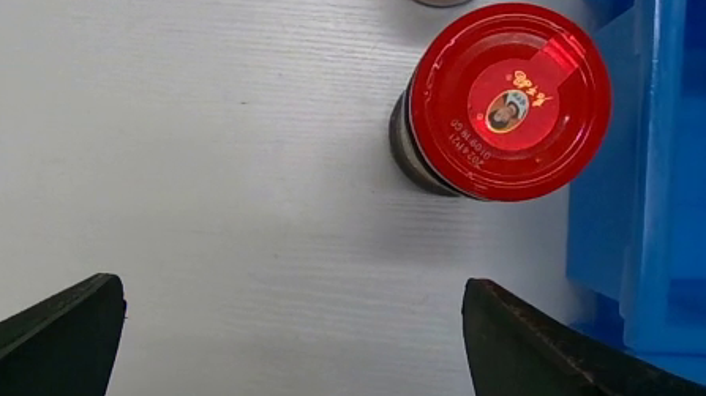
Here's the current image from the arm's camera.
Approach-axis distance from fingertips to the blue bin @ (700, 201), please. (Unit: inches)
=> Something like 5.4 inches.
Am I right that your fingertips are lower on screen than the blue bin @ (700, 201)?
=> Yes.
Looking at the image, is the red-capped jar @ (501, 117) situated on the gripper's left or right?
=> Right, judging by the image.
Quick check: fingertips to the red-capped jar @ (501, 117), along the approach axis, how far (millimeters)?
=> Estimated 75 millimeters.
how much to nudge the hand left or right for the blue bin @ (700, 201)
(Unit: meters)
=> 0.212 meters right, approximately.
